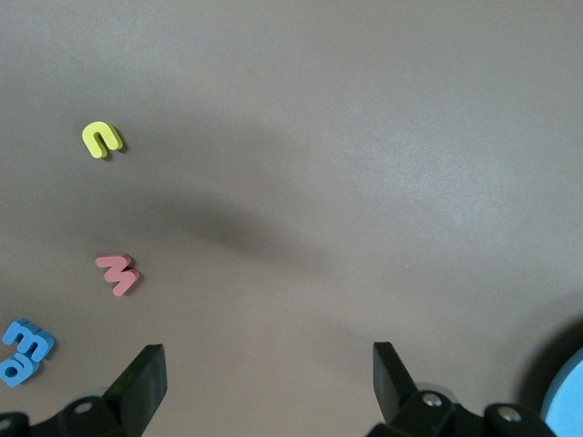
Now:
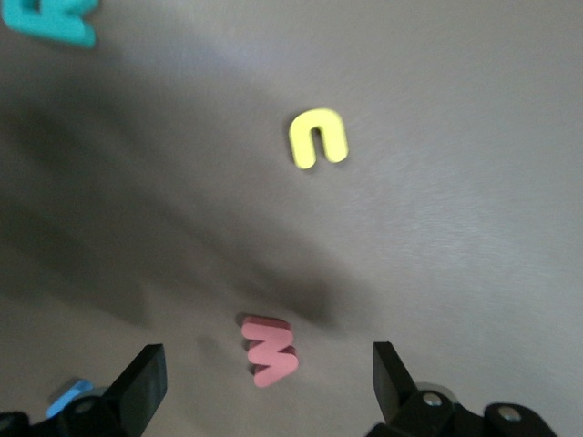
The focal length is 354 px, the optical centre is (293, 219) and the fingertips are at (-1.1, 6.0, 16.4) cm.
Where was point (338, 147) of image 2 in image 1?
[112, 141]
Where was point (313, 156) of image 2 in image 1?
[105, 149]
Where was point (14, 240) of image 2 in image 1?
out of view
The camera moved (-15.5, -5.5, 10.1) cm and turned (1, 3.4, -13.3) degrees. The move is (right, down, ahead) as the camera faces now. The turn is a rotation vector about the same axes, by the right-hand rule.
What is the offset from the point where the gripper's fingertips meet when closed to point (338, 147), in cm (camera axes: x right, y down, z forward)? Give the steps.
In image 1: (112, 141)
Lens distortion: small
Without the rotation = (112, 141) rotated by (-1, -3.4, 13.3) degrees = (109, 102)
Parallax in x = 109 - 338 = -229 px
Pixels from centre = 109 - 293 = -184 px
Depth = (focal length * move right - pixels from centre * move ahead) / parallax = (354 * (-15.5) - (-184) * 10.1) / (-229) = (-5487 - (-1858.4)) / (-229) = -3628.6 / (-229) = 15.8 cm
Right of the camera = (x - centre x) * depth / focal length = (338 - 293) * 15.8 / 354 = 2.0 cm
Down from the camera = (y - centre y) * depth / focal length = (147 - 219) * 15.8 / 354 = -3.2 cm
From the fingertips = (right, down, depth) - fingertips = (2.0, -3.2, 15.8) - (-1.1, 6.0, 16.4) = (3.1, -9.2, -0.6) cm
Would closing now pinch that exact spot? no
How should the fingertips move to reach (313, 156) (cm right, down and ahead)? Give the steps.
In image 1: (105, 149)
Lens distortion: small
Without the rotation = (105, 149) rotated by (-1, -3.4, 13.3) degrees = (100, 108)
Parallax in x = 100 - 313 = -213 px
Pixels from centre = 100 - 293 = -193 px
Depth = (focal length * move right - pixels from centre * move ahead) / parallax = (354 * (-15.5) - (-193) * 10.1) / (-213) = (-5487 - (-1949.3)) / (-213) = -3537.7 / (-213) = 16.6 cm
Right of the camera = (x - centre x) * depth / focal length = (313 - 293) * 16.6 / 354 = 0.9 cm
Down from the camera = (y - centre y) * depth / focal length = (156 - 219) * 16.6 / 354 = -3.0 cm
From the fingertips = (right, down, depth) - fingertips = (0.9, -3.0, 16.6) - (-1.1, 6.0, 16.4) = (2.0, -9.0, 0.2) cm
Would closing now pinch that exact spot? no
